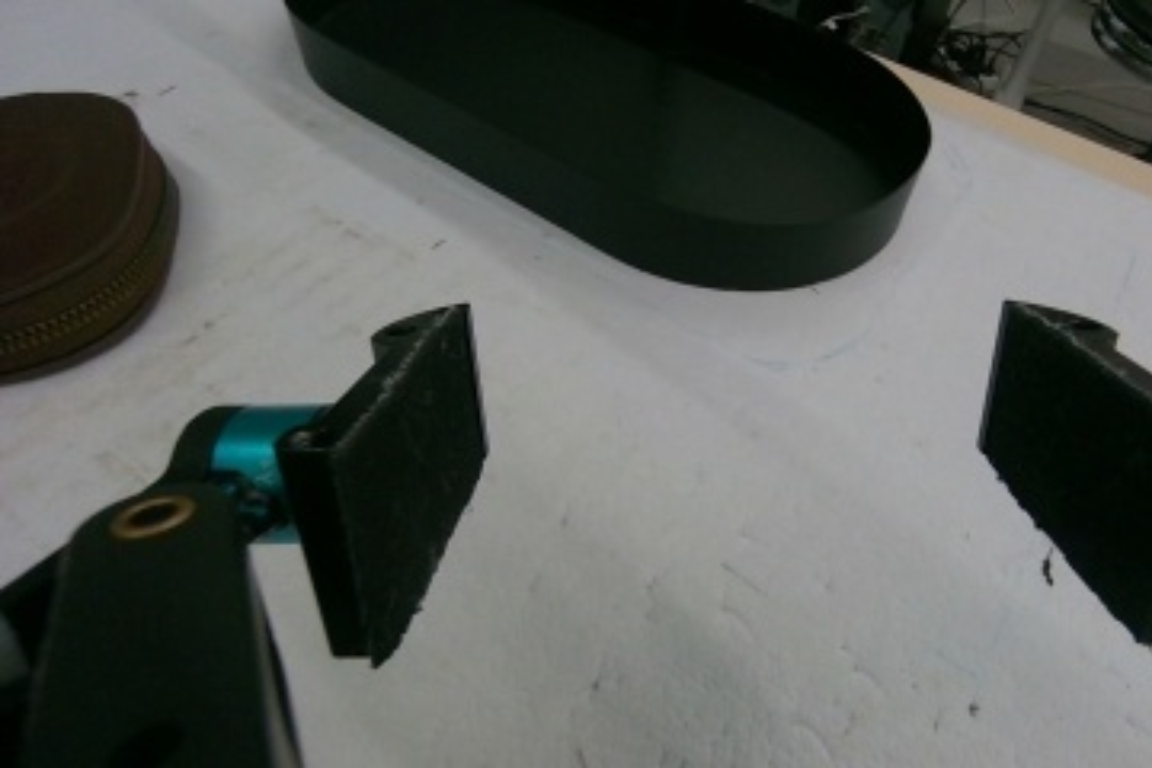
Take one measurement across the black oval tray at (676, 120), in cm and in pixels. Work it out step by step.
True span ≈ 19.9 cm
Opposite edges: (414, 144), (929, 144)
Span in the image = 929 − 414 = 515 px
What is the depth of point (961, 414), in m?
0.21
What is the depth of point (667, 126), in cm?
30.0
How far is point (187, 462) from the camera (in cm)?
8.2
